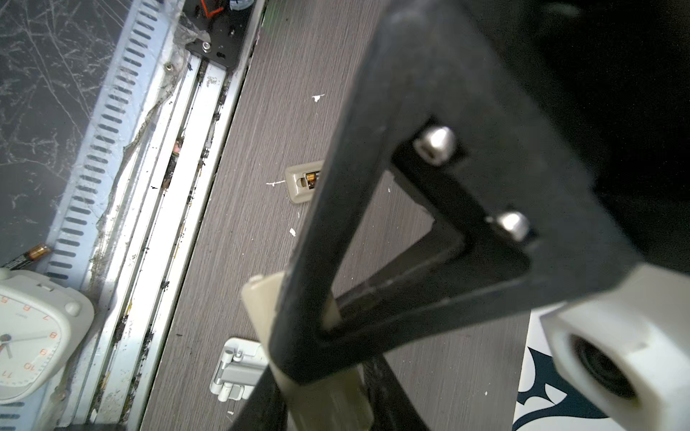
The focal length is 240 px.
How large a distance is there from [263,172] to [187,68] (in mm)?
146

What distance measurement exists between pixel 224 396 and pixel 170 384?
66 mm

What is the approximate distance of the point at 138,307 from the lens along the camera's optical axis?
0.280 metres

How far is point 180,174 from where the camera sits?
0.974 ft

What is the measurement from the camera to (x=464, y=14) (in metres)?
0.037

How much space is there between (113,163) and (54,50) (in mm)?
118

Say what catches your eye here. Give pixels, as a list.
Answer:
- brass-ended battery (310,179)
- flat beige rectangular plastic cover (259,302)

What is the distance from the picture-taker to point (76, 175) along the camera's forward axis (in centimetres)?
25.7

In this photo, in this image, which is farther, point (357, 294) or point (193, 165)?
point (193, 165)

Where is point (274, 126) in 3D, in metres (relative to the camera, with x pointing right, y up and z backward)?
(-0.078, 0.122, -0.341)

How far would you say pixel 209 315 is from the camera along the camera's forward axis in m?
0.309

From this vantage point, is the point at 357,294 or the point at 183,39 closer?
the point at 357,294

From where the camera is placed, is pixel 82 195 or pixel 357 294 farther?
pixel 82 195

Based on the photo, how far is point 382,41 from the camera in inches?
1.52

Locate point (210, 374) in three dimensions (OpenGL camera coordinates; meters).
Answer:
(-0.151, -0.186, -0.307)

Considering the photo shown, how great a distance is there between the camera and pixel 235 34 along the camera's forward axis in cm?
31.3

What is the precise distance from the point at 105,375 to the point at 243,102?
34.3 cm

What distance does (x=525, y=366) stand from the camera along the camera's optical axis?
0.564m
